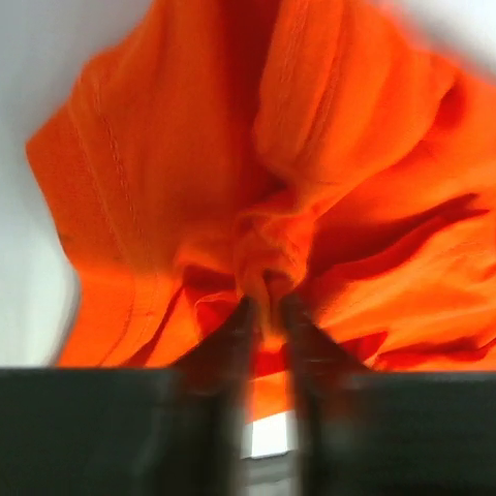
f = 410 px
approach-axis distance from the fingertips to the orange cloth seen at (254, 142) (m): 0.009
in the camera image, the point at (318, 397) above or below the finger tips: below
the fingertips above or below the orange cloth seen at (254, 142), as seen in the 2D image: below
